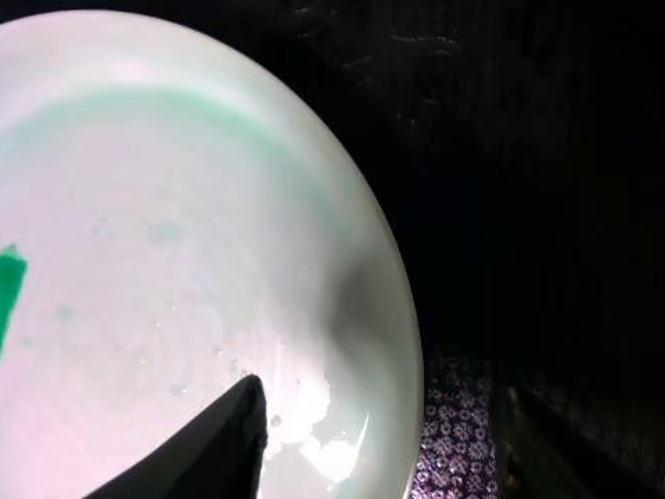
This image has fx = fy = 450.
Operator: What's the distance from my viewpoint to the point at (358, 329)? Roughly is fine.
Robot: 11 centimetres
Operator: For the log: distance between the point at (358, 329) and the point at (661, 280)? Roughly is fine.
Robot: 7 centimetres
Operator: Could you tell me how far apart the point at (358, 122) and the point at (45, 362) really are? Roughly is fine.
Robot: 12 centimetres
